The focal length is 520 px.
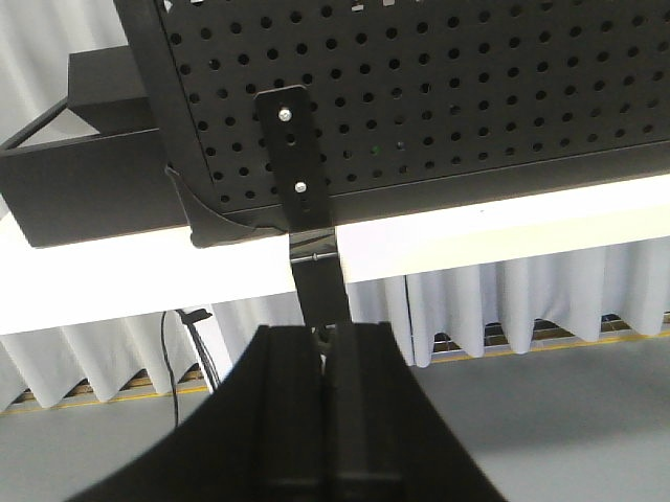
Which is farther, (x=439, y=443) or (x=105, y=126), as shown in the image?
(x=105, y=126)

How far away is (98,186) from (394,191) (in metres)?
0.201

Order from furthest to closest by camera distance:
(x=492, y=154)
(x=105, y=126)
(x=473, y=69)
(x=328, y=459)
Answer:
(x=105, y=126), (x=492, y=154), (x=473, y=69), (x=328, y=459)

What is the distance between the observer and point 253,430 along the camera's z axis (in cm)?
7.6

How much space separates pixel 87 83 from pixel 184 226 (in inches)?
4.52

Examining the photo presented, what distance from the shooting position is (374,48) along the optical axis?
28.3cm

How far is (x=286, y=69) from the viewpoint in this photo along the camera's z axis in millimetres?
287

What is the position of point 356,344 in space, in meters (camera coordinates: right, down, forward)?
(0.007, 0.023, 0.101)

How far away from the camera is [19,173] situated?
1.148ft

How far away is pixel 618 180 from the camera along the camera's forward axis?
0.332 metres

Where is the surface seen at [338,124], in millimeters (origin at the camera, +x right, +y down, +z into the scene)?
(10, -62, 306)

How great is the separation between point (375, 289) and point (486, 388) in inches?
14.29

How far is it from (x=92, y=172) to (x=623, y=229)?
1.123 ft

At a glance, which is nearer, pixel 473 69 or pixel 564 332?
pixel 473 69

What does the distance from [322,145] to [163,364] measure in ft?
3.897

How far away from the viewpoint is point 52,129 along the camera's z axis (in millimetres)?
403

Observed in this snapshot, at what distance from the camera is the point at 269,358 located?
0.098 metres

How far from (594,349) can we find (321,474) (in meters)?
1.435

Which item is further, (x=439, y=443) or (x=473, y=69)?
(x=473, y=69)

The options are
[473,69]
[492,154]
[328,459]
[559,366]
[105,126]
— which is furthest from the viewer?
[559,366]

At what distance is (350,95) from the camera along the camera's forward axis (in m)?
0.296

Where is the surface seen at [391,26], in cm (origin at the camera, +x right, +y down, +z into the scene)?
(3.7, -10.9, 27.8)

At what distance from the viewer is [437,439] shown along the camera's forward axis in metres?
0.075
